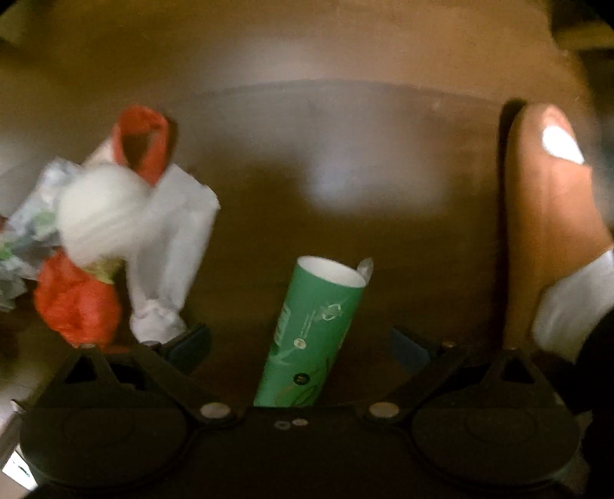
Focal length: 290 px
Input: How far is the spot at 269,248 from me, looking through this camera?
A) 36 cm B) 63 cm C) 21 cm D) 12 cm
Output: C) 21 cm
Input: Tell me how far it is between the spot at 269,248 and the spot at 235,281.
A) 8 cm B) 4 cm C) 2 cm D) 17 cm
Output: B) 4 cm
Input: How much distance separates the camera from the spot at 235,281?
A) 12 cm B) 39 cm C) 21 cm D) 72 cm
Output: C) 21 cm
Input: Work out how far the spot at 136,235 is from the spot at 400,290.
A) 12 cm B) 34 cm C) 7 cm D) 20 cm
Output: D) 20 cm
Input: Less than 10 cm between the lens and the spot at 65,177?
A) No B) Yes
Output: A) No
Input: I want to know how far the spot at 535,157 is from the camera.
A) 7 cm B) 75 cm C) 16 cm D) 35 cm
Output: C) 16 cm
